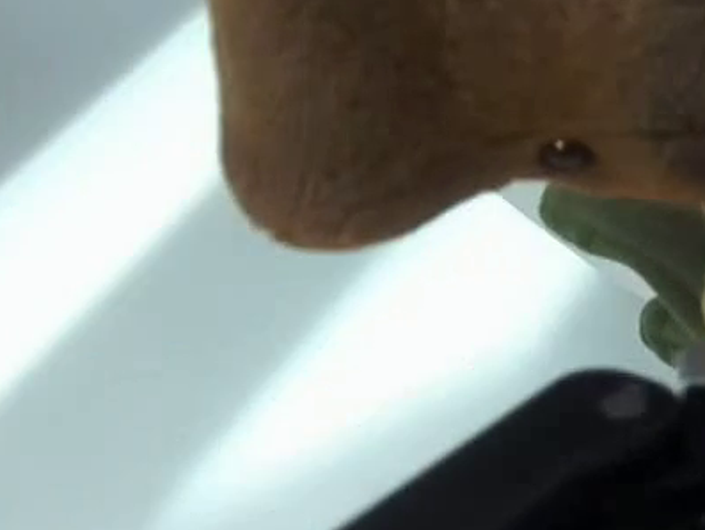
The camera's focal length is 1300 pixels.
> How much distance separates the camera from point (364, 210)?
15.5cm
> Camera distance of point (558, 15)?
14.7cm
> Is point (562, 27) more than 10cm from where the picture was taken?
yes
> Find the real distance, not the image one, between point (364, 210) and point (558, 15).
3.2cm
